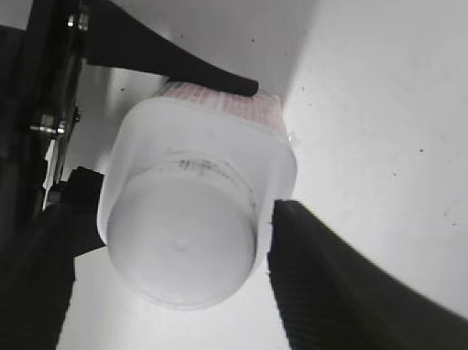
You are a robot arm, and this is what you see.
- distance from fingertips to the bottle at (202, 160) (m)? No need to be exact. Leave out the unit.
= 0.02
